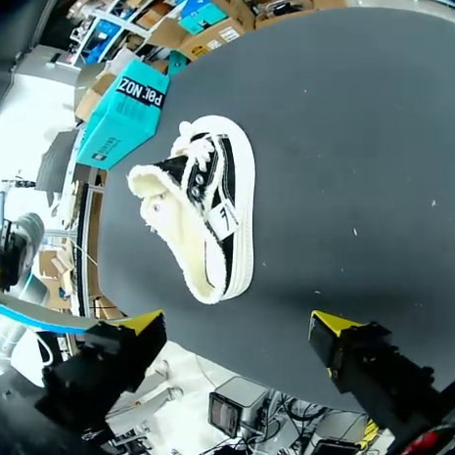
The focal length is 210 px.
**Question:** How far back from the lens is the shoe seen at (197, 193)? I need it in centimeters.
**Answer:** Roughly 20.2 centimeters

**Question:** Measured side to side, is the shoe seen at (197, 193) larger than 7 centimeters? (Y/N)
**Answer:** Y

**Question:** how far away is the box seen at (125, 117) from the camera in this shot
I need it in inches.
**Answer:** Roughly 14.8 inches

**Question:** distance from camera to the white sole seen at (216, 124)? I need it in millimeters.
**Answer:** Roughly 253 millimeters

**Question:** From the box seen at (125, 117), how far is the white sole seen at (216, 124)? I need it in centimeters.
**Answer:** Roughly 29.2 centimeters

